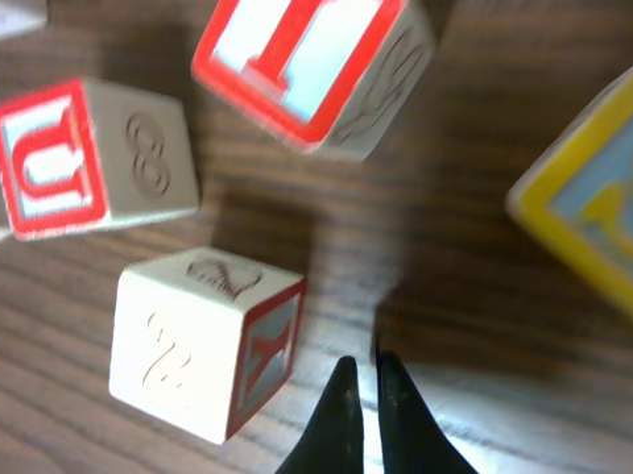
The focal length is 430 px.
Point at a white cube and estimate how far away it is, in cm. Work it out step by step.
Location: (90, 137)
Edges: (79, 79), (106, 228)
Size in pixels = sqrt((106 - 79)**2 + (228 - 79)**2) = 151 px
Real size ~ 3.1 cm
Distance = focal length * real size / size in pixels = 430 * 3.1 / 151 = 8.8 cm
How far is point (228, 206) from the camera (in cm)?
11.4
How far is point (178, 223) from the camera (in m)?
0.119
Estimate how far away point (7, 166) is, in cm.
9.5
